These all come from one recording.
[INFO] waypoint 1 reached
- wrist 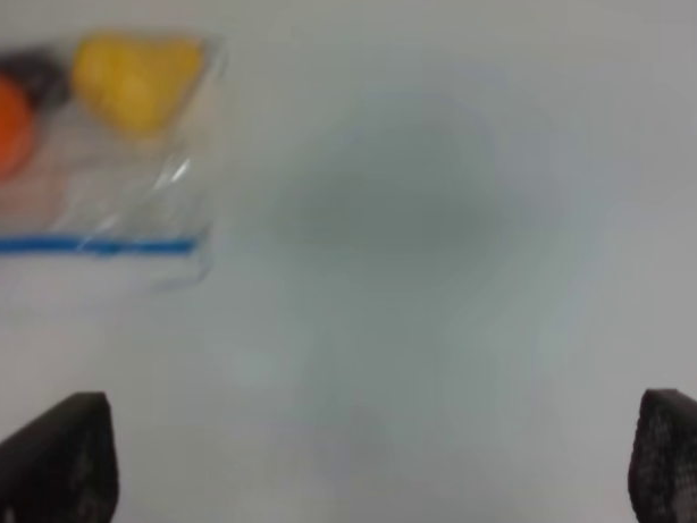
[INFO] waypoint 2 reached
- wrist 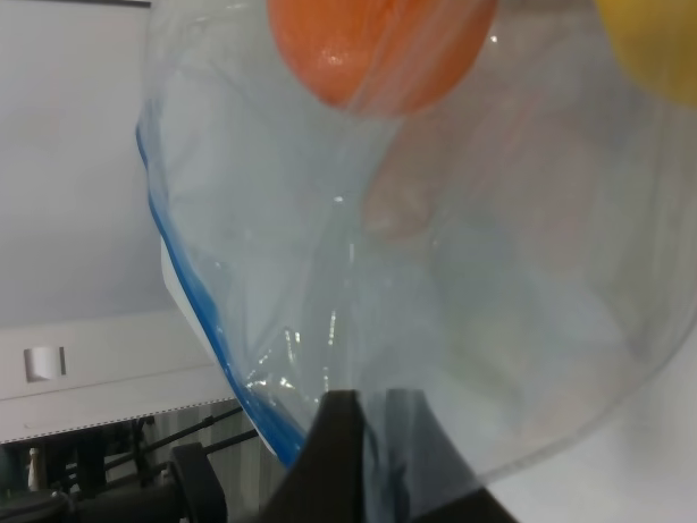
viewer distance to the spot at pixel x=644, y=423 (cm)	23.7
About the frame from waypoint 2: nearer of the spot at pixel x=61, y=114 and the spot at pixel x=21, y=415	spot at pixel x=61, y=114
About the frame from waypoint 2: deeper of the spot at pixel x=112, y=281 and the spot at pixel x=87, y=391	spot at pixel x=87, y=391
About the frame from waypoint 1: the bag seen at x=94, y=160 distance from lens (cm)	48.9
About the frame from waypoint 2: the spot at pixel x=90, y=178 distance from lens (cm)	89.4
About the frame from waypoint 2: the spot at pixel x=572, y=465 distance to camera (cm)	27.0
